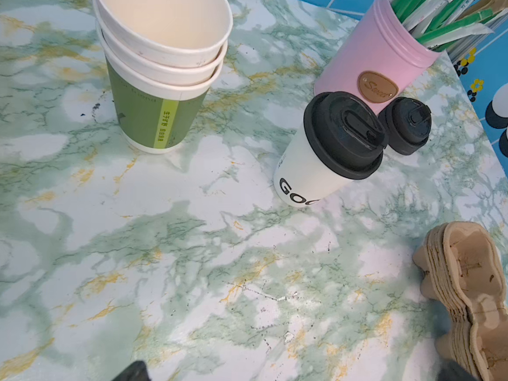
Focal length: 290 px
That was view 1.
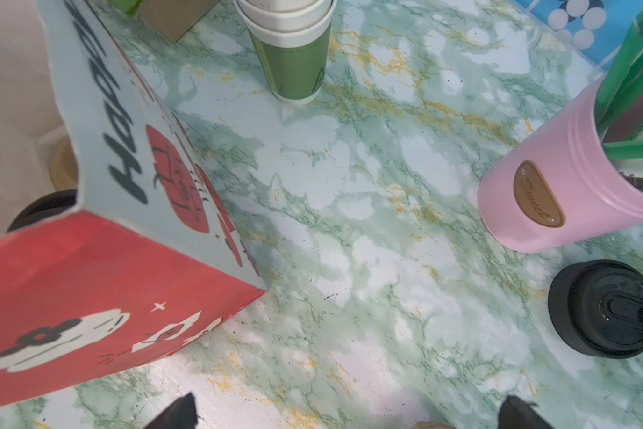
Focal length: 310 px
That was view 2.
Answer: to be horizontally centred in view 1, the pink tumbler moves left.
